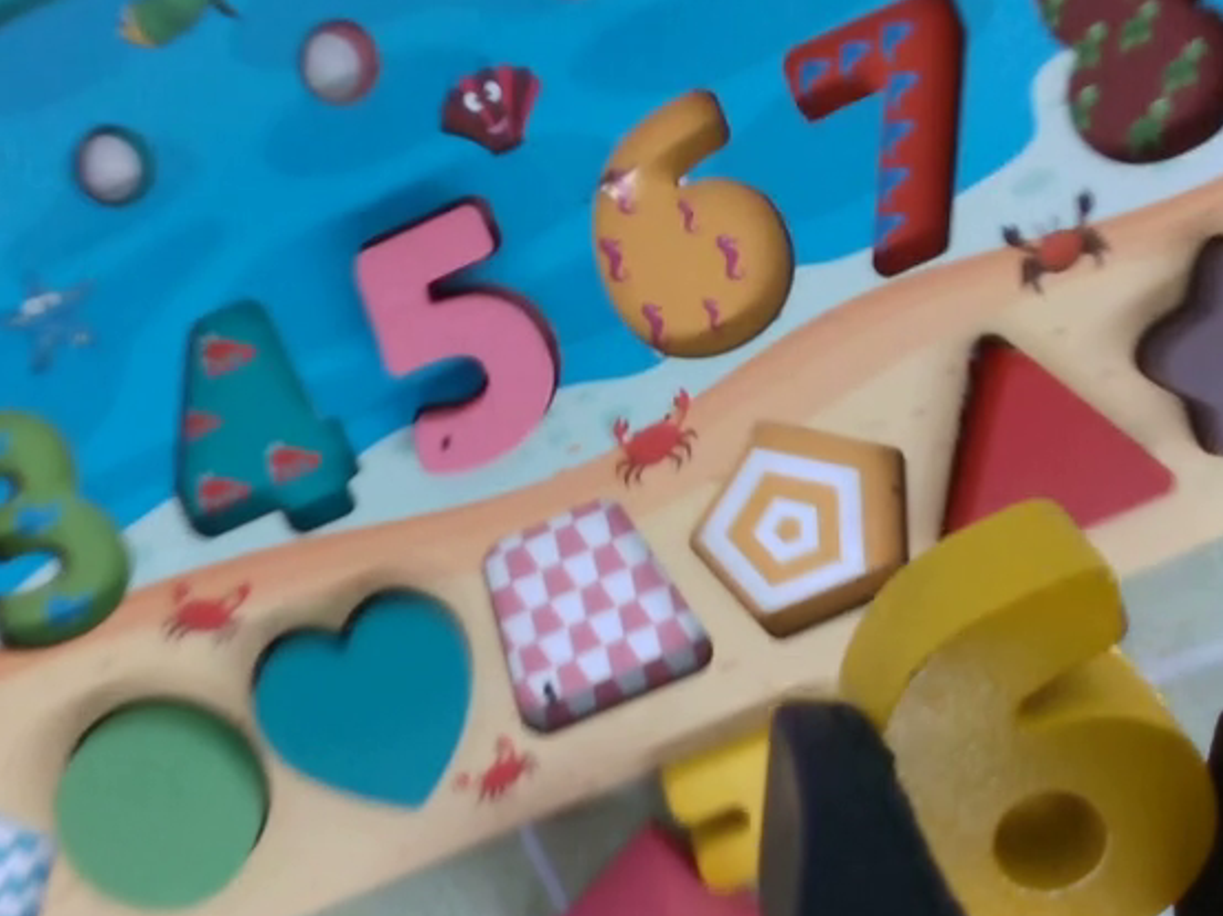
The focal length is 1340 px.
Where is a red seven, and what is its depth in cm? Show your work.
Pixel: (890, 118)
Opposite edges: (860, 19), (950, 218)
Size in pixels = sqrt((950 - 860)^2 + (218 - 19)^2) = 218 px
Physical size: about 3.3 cm
Distance = focal length * physical size / size in pixels = 1340 * 3.3 / 218 = 20.3 cm
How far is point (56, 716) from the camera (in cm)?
22.6
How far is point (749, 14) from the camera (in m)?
0.199
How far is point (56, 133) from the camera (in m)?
0.202
